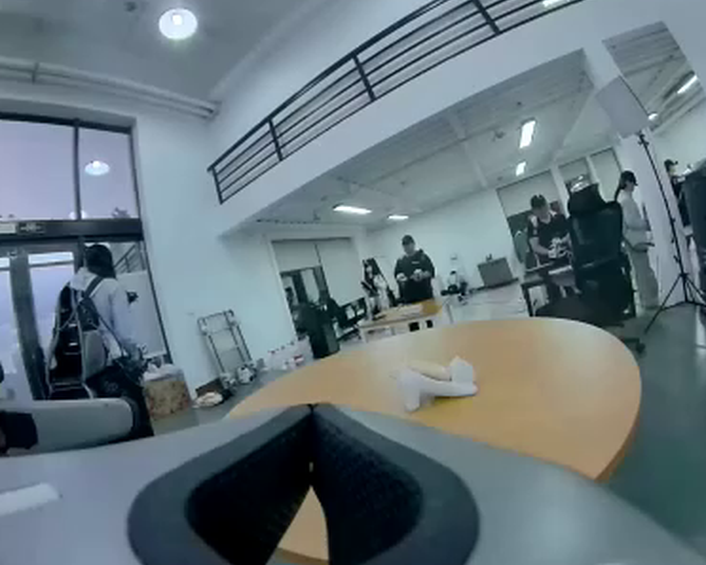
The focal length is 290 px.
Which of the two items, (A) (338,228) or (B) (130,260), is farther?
(A) (338,228)

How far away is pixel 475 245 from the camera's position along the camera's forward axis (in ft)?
16.395

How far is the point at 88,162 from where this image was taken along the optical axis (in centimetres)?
257.6

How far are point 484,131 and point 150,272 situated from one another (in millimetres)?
4592

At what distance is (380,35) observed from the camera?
2.496 metres

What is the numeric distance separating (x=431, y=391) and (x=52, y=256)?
3909 millimetres

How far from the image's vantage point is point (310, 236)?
5.271 metres

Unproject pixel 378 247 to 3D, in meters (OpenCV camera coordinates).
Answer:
(0.516, -0.698, 5.675)

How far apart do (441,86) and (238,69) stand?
117.23 inches

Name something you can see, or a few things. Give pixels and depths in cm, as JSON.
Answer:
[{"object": "dish", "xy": [435, 382], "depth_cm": 54.1}]

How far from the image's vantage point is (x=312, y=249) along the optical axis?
5542 millimetres

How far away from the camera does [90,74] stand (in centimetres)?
214.2

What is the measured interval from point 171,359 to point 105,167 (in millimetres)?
2717

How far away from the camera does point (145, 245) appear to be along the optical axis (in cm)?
315.0

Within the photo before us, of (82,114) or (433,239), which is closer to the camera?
(82,114)

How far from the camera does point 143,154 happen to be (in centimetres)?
301.5

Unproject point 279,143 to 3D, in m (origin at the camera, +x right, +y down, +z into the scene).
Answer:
(-0.911, -1.791, 3.328)
